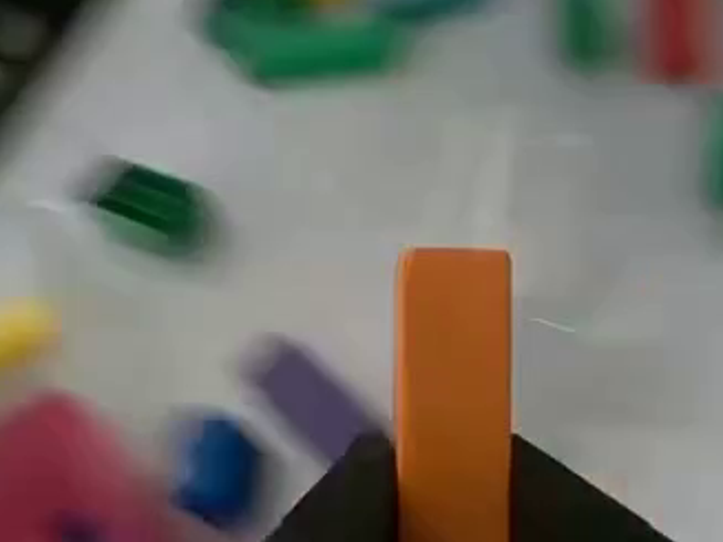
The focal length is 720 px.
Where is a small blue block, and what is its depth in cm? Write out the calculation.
Location: (219, 483)
Endpoints: (209, 523), (233, 422)
Size in pixels = sqrt((233 - 209)**2 + (523 - 422)**2) = 104 px
True size ~ 3.5 cm
Distance from the camera = focal length * true size / size in pixels = 720 * 3.5 / 104 = 24.2 cm
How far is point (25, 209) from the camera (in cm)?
41.2
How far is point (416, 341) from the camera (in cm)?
8.5
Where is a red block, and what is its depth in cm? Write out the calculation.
Location: (677, 9)
Endpoints: (644, 18), (713, 18)
Size in pixels = 713 - 644 = 69 px
True size ~ 2.9 cm
Distance from the camera = focal length * true size / size in pixels = 720 * 2.9 / 69 = 30.3 cm
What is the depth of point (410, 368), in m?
0.085
